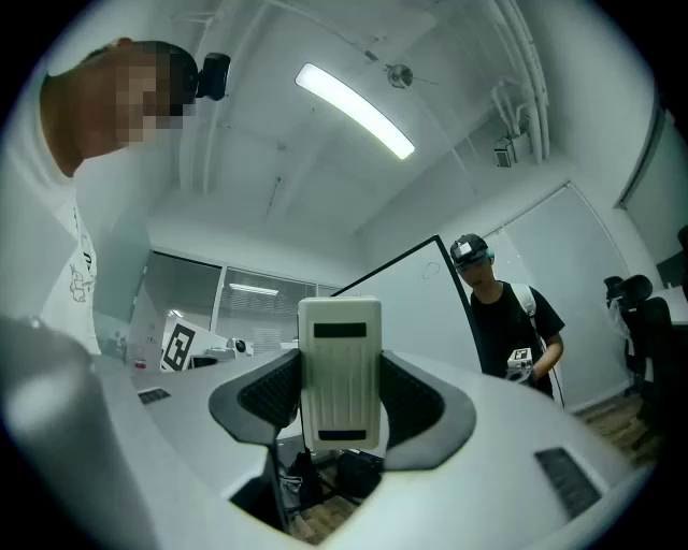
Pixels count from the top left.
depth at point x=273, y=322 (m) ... 1.9
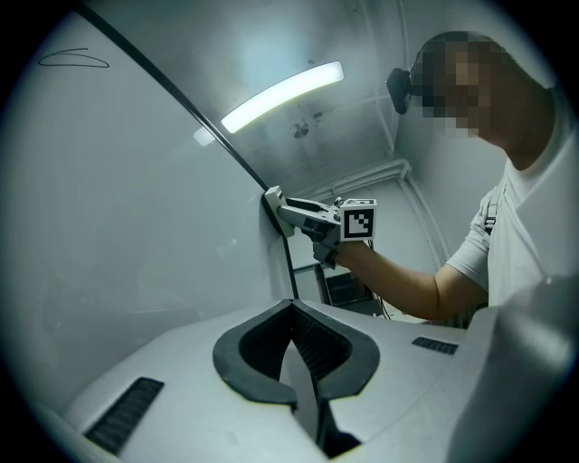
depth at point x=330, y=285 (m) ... 2.3
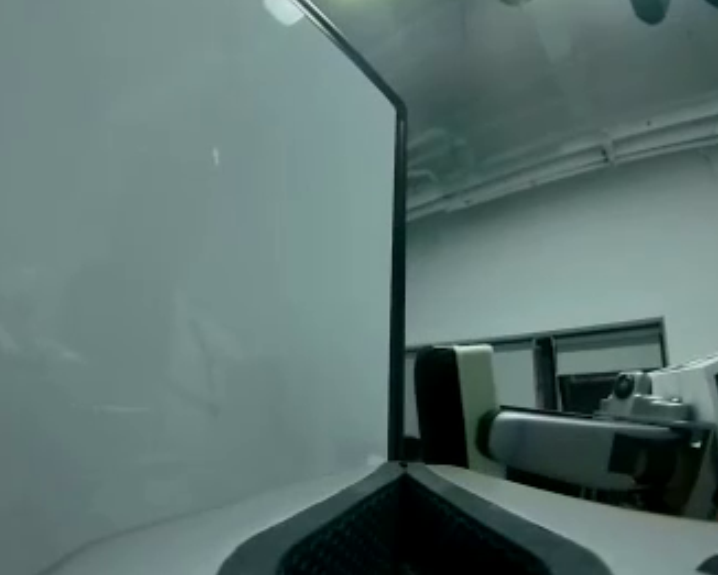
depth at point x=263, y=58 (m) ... 0.2
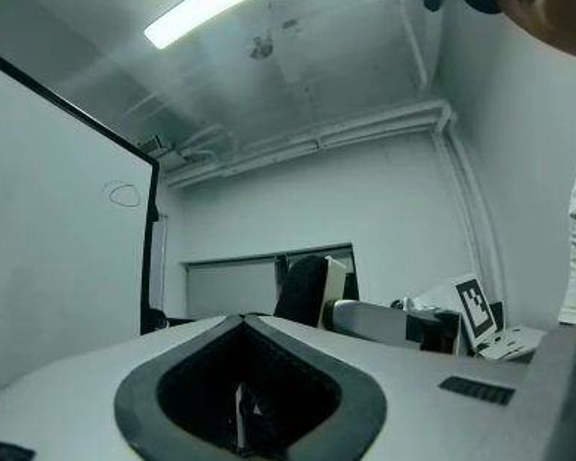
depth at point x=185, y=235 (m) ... 3.0
